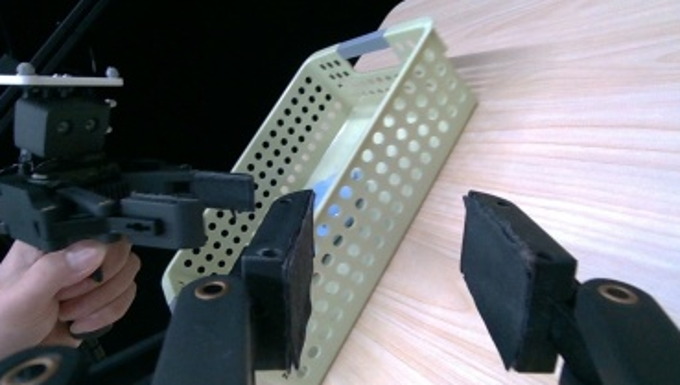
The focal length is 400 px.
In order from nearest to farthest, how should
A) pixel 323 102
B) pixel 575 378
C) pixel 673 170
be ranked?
pixel 575 378 < pixel 673 170 < pixel 323 102

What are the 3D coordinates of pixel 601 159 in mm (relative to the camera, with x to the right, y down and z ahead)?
(152, -19, 227)

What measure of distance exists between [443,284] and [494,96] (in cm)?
16.2

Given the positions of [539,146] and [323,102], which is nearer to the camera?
[539,146]

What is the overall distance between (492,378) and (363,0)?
1.04 m

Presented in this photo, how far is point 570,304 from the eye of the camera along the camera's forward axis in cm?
7.0

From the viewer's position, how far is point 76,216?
199mm

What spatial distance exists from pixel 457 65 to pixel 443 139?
113mm

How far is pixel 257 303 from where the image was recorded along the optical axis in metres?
0.07

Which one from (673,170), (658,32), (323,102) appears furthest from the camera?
(323,102)

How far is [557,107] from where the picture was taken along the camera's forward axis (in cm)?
27.0

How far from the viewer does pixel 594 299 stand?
0.206ft

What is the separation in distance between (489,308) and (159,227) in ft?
0.53

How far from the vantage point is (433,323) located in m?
0.25

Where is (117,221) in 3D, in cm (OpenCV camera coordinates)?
(-10.9, 1.4, 19.7)

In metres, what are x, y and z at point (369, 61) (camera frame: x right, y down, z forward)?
(0.041, -0.178, 0.544)

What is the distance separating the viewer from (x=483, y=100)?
33.1 cm

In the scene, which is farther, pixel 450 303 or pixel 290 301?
pixel 450 303

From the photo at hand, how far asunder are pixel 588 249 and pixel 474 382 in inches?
3.65

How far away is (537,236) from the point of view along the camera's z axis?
78 millimetres

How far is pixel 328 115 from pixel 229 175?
0.24 m

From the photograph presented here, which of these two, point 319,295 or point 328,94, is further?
point 328,94

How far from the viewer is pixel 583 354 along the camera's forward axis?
63 mm
